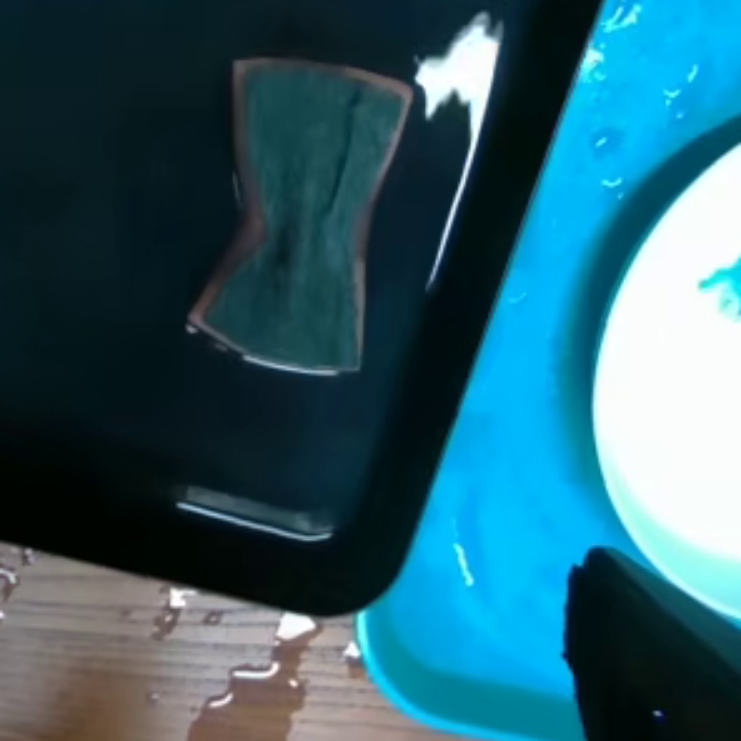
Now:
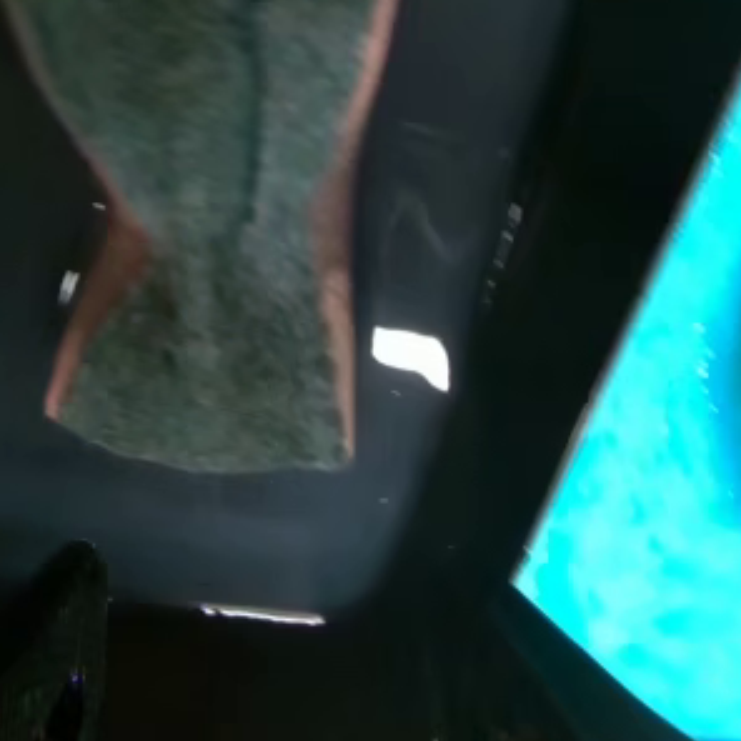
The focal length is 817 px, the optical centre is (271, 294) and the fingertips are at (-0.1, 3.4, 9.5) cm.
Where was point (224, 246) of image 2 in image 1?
[318, 221]
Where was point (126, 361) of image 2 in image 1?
[252, 283]
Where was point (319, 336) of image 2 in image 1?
[351, 289]
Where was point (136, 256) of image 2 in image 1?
[268, 226]
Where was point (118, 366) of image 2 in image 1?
[248, 286]
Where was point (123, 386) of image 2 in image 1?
[249, 297]
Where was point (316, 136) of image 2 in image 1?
[364, 178]
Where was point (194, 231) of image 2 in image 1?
[306, 209]
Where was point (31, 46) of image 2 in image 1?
[241, 115]
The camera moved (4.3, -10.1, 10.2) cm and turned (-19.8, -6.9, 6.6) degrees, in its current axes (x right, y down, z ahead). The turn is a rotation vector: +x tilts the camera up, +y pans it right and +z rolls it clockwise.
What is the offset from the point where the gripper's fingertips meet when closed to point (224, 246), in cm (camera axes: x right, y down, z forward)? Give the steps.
Match in image 1: (318, 221)
Lens distortion: small
With the camera's turn undone = (318, 221) rotated by (19.8, 6.9, -6.6) degrees = (401, -100)
Shift in y = -100 - 246 = -346 px
Pixels from centre = -100 - 294 = -394 px
Depth = (focal length * move down - pixels from centre * move ahead) / shift = (817 * (-10.1) - (-394) * 10.2) / (-346) = (-8251.7 - (-4018.8)) / (-346) = -4232.9 / (-346) = 12.2 cm
Right of the camera = (x - centre x) * depth / focal length = (224 - 271) * 12.2 / 817 = -0.7 cm
Down from the camera = (y - centre y) * depth / focal length = (246 - 294) * 12.2 / 817 = -0.7 cm
From the fingertips = (right, down, depth) - fingertips = (-0.7, -0.7, 12.2) - (-0.1, 3.4, 9.5) = (-0.6, -4.1, 2.7) cm
Would closing now pinch that exact spot? no
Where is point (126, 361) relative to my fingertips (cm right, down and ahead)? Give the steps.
Match in image 1: (252, 283)
Lens distortion: small
With the camera's turn undone = (252, 283) rotated by (19.8, 6.9, -6.6) degrees = (335, -17)
Shift in y = -17 - 361 = -378 px
Pixels from centre = -17 - 294 = -311 px
Depth = (focal length * move down - pixels from centre * move ahead) / shift = (817 * (-10.1) - (-311) * 10.2) / (-378) = (-8251.7 - (-3172.2)) / (-378) = -5079.5 / (-378) = 13.4 cm
Right of the camera = (x - centre x) * depth / focal length = (126 - 271) * 13.4 / 817 = -2.4 cm
Down from the camera = (y - centre y) * depth / focal length = (361 - 294) * 13.4 / 817 = 1.1 cm
From the fingertips = (right, down, depth) - fingertips = (-2.4, 1.1, 13.4) - (-0.1, 3.4, 9.5) = (-2.3, -2.3, 3.9) cm
Would closing now pinch that exact spot? no
